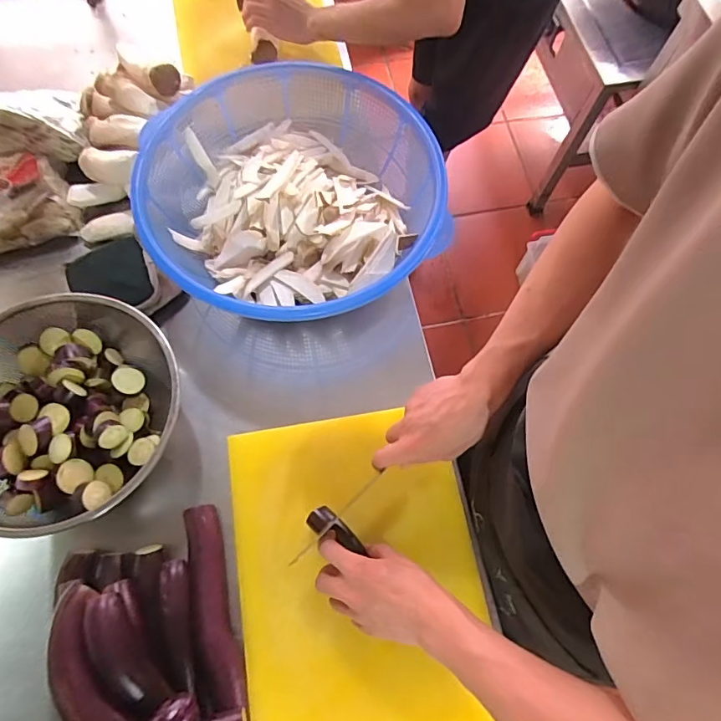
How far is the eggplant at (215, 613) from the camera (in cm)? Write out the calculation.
Opposite edges: (203, 505), (224, 720)
Actual size ≈ 26.2 cm
Size in the image = √((224 - 203)² + (720 - 505)²) = 216 px
Focal length ≈ 490 px
Depth = focal length × actual size / size in the image = 490 × 26.2 / 216 = 59.4 cm
